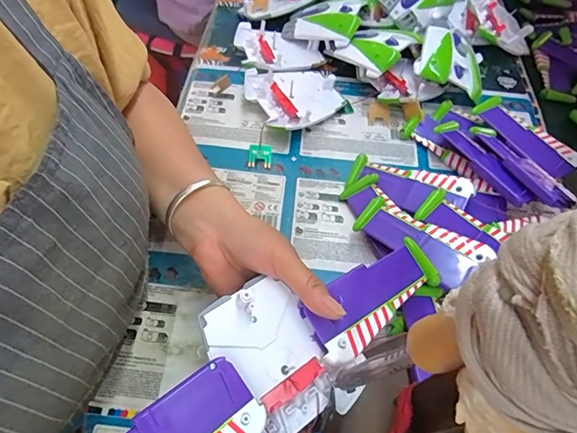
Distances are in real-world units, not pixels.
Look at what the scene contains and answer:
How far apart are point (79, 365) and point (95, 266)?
5.9cm

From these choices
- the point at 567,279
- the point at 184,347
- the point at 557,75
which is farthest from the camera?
the point at 557,75

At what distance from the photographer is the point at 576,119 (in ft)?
1.73

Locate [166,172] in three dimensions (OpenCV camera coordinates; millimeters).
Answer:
(-103, -37, 344)

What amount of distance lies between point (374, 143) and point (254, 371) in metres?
0.31

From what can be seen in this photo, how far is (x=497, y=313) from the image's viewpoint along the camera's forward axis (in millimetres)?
113

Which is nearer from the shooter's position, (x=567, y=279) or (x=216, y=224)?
(x=567, y=279)

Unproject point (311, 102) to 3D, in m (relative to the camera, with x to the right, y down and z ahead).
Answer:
(0.027, -0.134, 0.494)

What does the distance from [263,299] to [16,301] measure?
15.1cm

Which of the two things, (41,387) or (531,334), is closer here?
(531,334)

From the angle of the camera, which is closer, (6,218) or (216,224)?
(6,218)

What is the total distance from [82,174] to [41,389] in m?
0.12

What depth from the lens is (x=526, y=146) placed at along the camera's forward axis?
0.46m

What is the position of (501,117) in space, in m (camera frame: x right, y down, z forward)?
(0.242, -0.113, 0.481)

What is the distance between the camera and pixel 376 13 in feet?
1.83

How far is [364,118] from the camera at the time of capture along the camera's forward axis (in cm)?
50.6

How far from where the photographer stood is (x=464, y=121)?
48.8 centimetres

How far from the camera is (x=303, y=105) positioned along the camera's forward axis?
49.1 cm

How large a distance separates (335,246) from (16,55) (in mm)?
293

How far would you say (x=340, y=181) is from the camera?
0.45m

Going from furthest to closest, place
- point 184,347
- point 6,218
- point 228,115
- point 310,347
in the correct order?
point 228,115 → point 184,347 → point 310,347 → point 6,218

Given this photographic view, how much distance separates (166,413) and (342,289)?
14.4 cm

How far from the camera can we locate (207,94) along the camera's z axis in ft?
1.71
